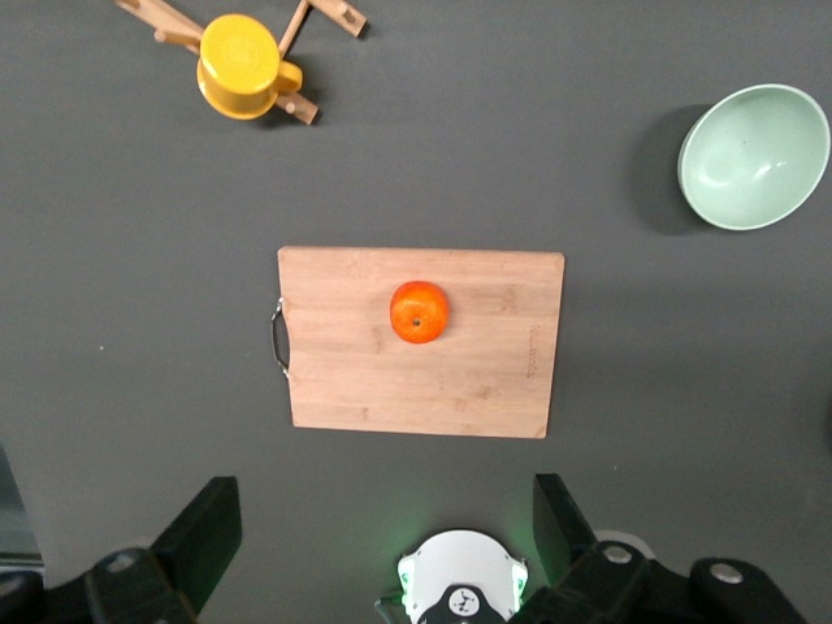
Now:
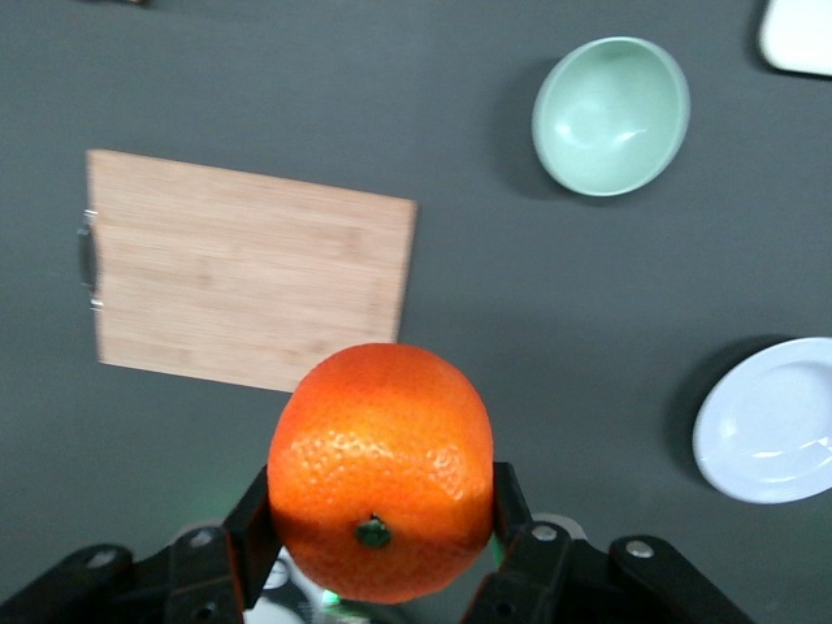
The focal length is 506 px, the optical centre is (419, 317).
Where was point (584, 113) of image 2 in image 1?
[719, 154]
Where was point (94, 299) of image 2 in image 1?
[286, 373]
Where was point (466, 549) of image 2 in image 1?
moved
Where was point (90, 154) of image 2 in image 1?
[280, 252]
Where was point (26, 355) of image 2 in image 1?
[230, 425]
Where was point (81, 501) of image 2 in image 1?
[280, 544]
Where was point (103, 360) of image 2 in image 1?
[297, 424]
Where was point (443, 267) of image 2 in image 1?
[593, 308]
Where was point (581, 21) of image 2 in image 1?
[708, 71]
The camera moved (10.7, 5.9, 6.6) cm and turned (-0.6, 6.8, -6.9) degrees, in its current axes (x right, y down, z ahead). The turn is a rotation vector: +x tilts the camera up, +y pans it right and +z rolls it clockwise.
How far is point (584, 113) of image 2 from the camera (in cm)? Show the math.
Same point in image 1: (719, 154)
Lens distortion: small
Corrected for the turn = (719, 154) rotated by (0.6, -6.8, 6.9) degrees = (660, 190)
Parallax in y = 190 - 113 = 77 px
Pixels from centre = 190 - 317 = -127 px
Depth = (focal length · move down - pixels from centre · move ahead) / parallax = (506 · 5.9 - (-127) · 6.6) / 77 = (2985.4 - (-838.2)) / 77 = 3823.6 / 77 = 49.7 cm
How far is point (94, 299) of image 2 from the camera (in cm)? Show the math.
Same point in image 1: (286, 373)
Lens distortion: small
Corrected for the turn = (286, 373) rotated by (0.6, -6.8, 6.9) degrees = (214, 349)
Parallax in x = 214 - 94 = 120 px
Pixels from centre = 214 - 419 = -205 px
Depth = (focal length · move right - pixels from centre · move ahead) / parallax = (506 · 10.7 - (-205) · 6.6) / 120 = (5414.2 - (-1353)) / 120 = 6767.2 / 120 = 56.4 cm
